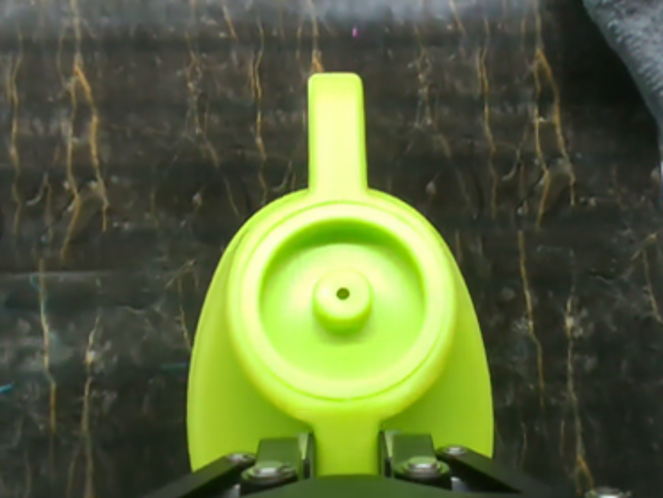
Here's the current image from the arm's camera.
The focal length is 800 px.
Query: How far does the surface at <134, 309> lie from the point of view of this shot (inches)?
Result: 19.3 in.
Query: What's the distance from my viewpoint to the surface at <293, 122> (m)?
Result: 0.508 m.
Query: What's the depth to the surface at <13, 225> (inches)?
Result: 19.4 in.
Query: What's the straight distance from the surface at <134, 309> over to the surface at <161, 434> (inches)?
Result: 3.0 in.
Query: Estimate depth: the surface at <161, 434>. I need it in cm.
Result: 48.5 cm.
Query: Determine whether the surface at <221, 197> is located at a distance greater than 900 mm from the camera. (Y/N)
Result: N.
